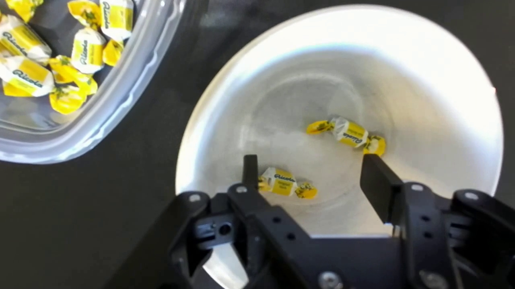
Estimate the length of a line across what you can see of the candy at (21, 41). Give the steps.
Real size ≈ 1.7 cm
Edges: (11, 53), (32, 31)
Apparent size = √((32 - 11)² + (53 - 31)²) = 30 px
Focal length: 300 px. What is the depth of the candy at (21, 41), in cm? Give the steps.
Depth = focal length · real size / apparent size = 300 · 1.7 / 30 = 17.0 cm
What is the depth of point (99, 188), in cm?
21.1
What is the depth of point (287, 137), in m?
0.205
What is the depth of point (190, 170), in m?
0.144
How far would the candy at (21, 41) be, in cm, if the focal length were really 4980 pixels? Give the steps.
Depth = focal length · real size / apparent size = 4980 · 1.7 / 30 = 282.2 cm
